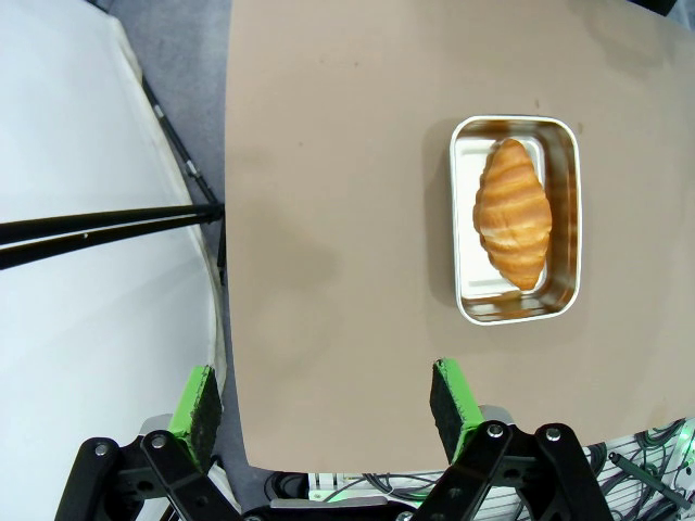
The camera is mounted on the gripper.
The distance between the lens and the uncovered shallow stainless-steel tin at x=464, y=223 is 0.373 metres.
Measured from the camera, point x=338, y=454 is 0.428 metres away.
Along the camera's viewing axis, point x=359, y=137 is 0.362 metres out.
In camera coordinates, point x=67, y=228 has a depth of 0.400 metres.
